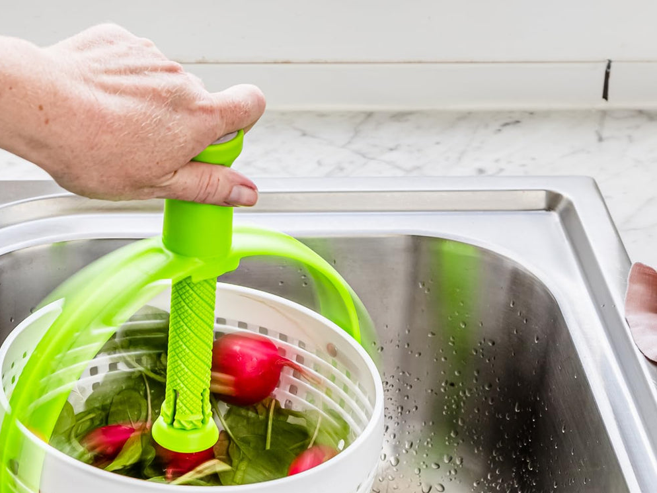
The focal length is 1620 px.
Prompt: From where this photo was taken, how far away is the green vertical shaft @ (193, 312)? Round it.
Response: It's roughly 0.88 metres from the lens.

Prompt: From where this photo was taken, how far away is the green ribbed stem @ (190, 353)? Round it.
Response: It's roughly 0.90 metres from the lens.

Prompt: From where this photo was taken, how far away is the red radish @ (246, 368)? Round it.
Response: It's roughly 0.98 metres from the lens.

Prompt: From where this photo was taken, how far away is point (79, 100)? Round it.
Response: It's roughly 0.83 metres from the lens.

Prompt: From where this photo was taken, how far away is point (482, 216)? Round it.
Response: It's roughly 1.17 metres from the lens.

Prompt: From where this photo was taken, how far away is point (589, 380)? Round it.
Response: It's roughly 1.01 metres from the lens.

